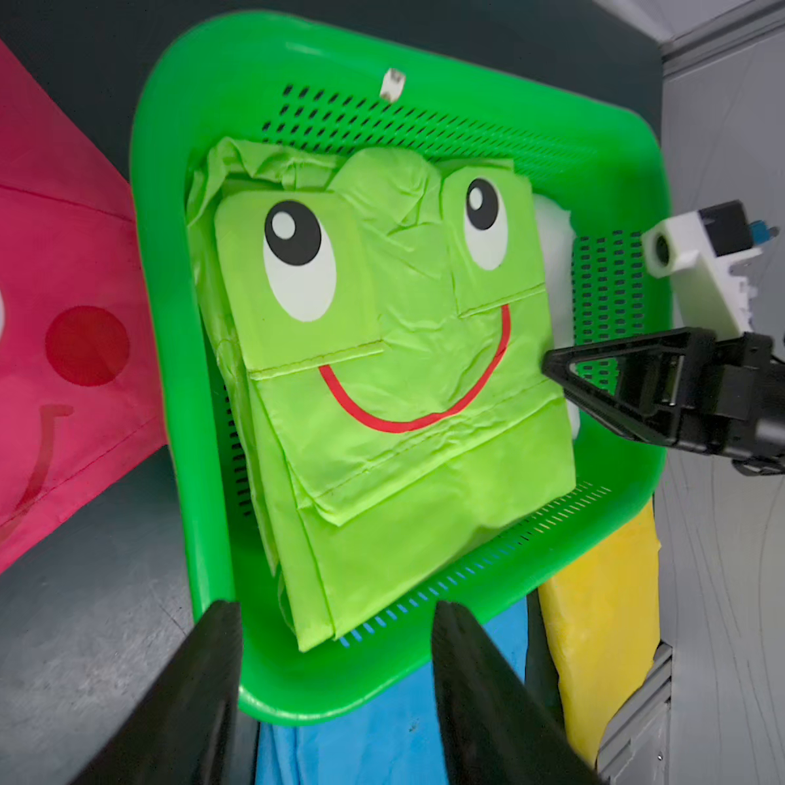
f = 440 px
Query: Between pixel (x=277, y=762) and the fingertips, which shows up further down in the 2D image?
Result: pixel (x=277, y=762)
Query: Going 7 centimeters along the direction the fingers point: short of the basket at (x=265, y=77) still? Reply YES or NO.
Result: YES
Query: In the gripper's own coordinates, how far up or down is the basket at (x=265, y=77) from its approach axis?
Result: up: 10.8 centimeters
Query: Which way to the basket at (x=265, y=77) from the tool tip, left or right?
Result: left
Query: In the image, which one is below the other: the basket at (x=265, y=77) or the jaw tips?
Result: the jaw tips
